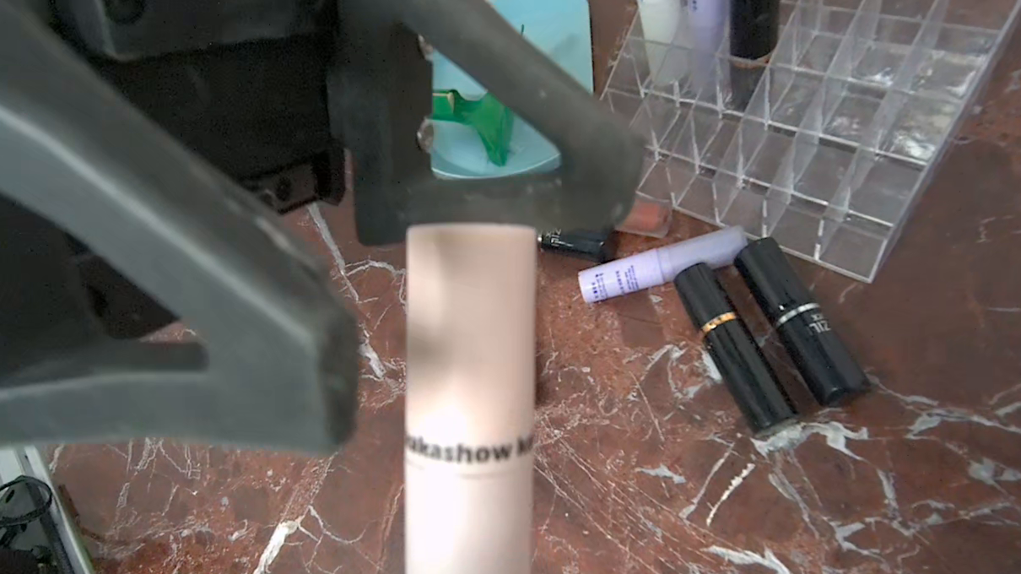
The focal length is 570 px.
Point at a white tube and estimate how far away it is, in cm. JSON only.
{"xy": [472, 263], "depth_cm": 7.4}
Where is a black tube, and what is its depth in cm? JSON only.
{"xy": [831, 373], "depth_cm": 23.3}
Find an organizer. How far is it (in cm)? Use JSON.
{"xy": [753, 123], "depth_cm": 28.8}
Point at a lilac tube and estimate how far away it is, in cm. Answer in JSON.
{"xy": [651, 268], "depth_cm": 28.7}
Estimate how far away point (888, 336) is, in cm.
24.5
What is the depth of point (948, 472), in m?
0.220
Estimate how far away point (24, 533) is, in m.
0.435
